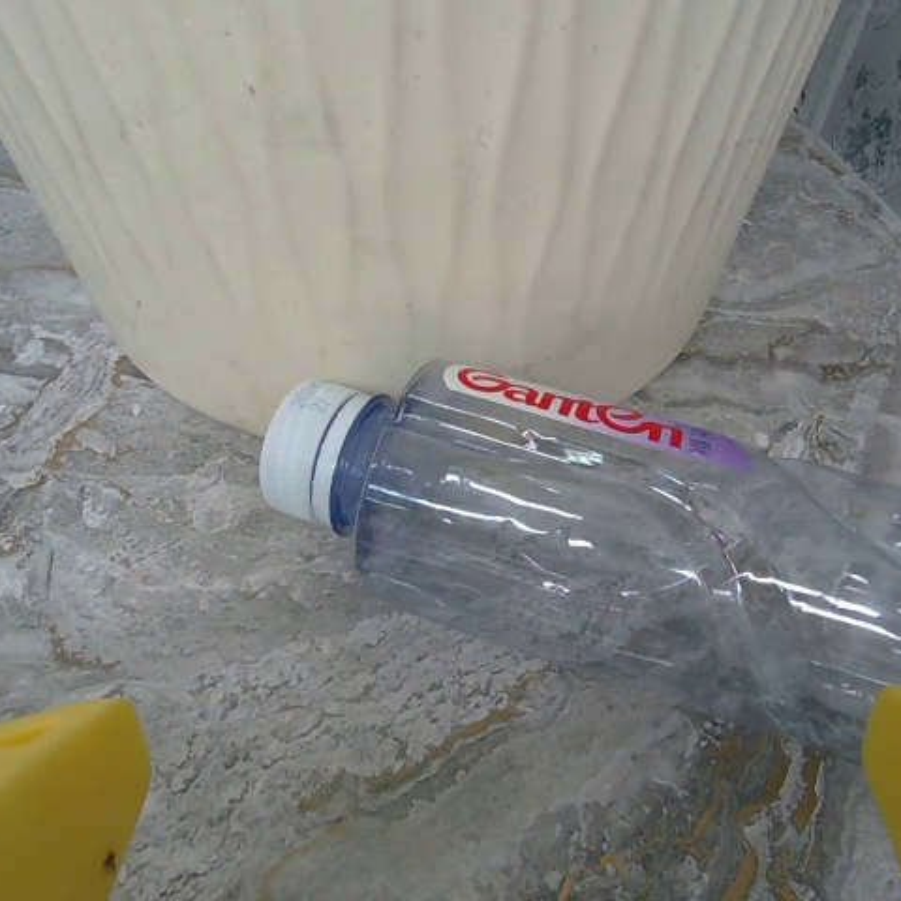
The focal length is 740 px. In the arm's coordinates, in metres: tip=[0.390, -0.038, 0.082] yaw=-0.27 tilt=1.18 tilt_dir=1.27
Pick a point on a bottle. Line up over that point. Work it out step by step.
Bottle: pixel (605, 539)
Going straight down, the gripper lands at: (488, 860)
Error right in the picture ≈ 0.022 m
Error up in the picture ≈ 0.051 m
Picture right, in the arm's axes = (cos(yaw), sin(yaw)) = (cos(-0.27), sin(-0.27)) = (0.964, -0.267)
Picture up, in the arm's axes = (-sin(yaw), cos(yaw)) = (0.267, 0.964)
Move = error right · picture right + error up · picture up = 0.022 · (0.964, -0.267) + 0.051 · (0.267, 0.964) = (0.035, 0.043) m
Target = tip + move = (0.390, -0.038) + (0.035, 0.043) = (0.425, 0.005) m
Distance to move = √(0.035² + 0.043²) = 0.055 m
Already lined up (within 0.02 m)? 0.055 ≥ 0.02, so no
